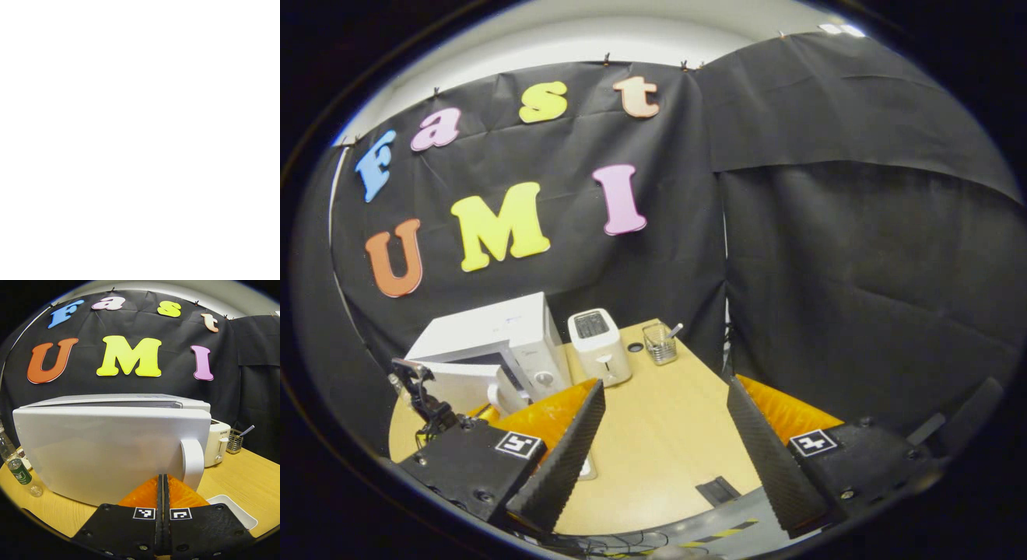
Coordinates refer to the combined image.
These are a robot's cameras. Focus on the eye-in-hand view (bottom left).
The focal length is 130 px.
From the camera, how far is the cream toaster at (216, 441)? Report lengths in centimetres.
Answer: 29.9 centimetres from the camera.
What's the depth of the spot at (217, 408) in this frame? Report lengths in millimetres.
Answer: Looks like 735 millimetres.
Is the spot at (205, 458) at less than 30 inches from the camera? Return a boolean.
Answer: true
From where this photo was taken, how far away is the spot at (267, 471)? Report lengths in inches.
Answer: It's 8.8 inches away.
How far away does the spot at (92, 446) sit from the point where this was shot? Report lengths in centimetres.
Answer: Its depth is about 12.8 centimetres.
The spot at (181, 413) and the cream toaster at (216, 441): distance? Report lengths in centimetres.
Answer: They're about 26.0 centimetres apart.
